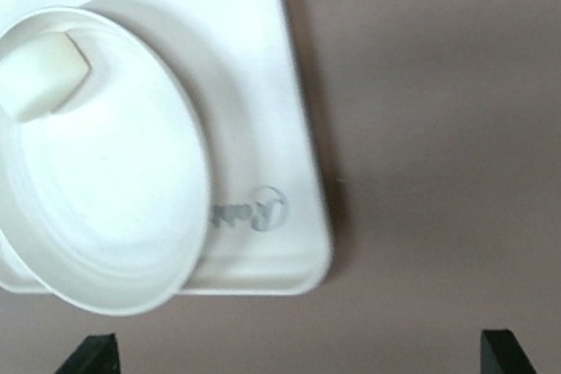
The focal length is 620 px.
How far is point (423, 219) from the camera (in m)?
0.33
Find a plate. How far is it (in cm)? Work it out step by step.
Position in the image: (100, 206)
Endpoints: (41, 13), (140, 310)
Apparent span = sqrt((140 - 41)**2 + (310 - 13)**2) = 313 px
Physical span ~ 20.0 cm
Distance from the camera = focal length * physical span / apparent span = 620 * 20.0 / 313 = 39.6 cm
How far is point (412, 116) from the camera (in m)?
0.32
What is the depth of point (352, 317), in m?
0.36
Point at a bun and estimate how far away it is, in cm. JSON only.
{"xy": [37, 75], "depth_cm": 39.2}
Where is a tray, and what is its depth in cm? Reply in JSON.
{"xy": [257, 37], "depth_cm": 34.1}
